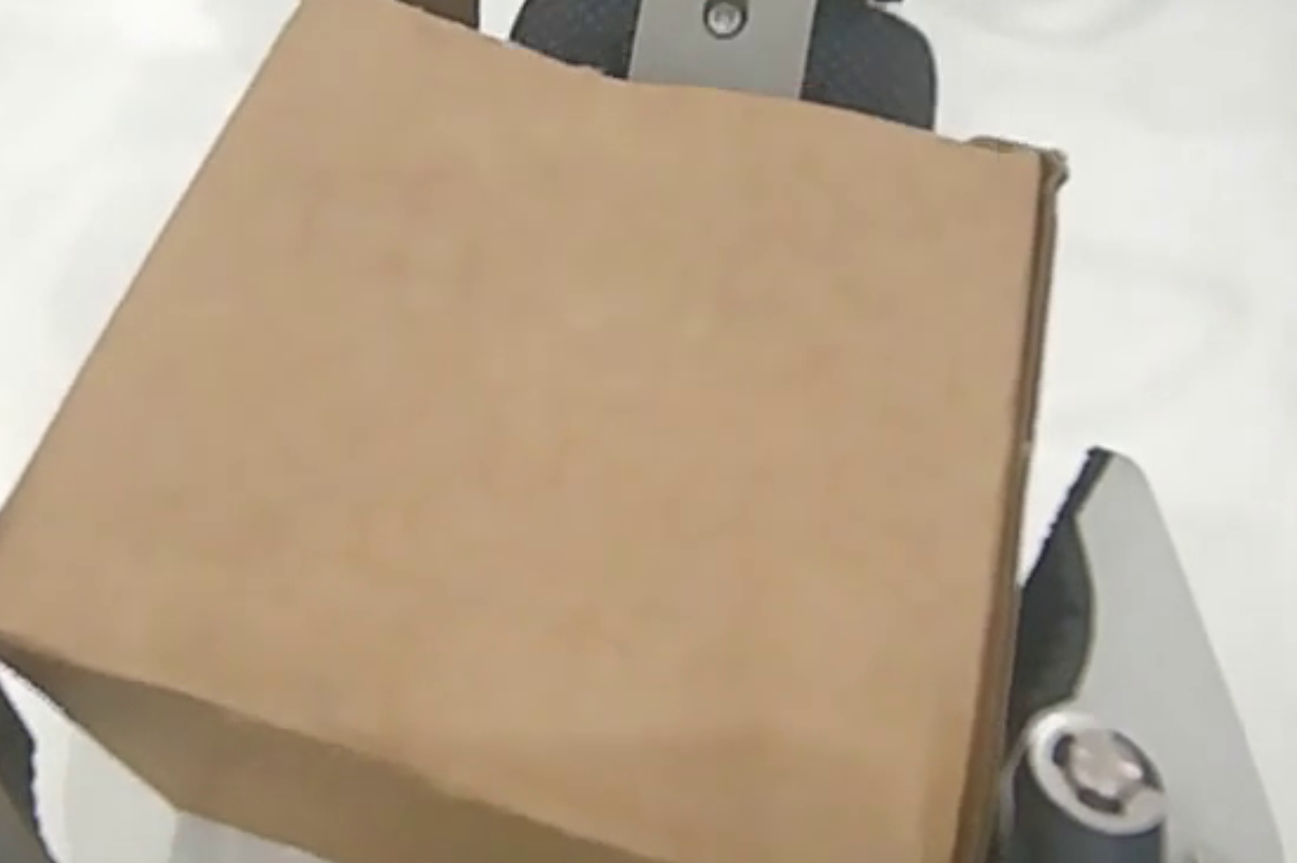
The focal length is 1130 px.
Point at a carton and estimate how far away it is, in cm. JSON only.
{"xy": [567, 468], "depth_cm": 9.6}
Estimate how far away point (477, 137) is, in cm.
11.8
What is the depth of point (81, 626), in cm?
9.0
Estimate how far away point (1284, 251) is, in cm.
20.7
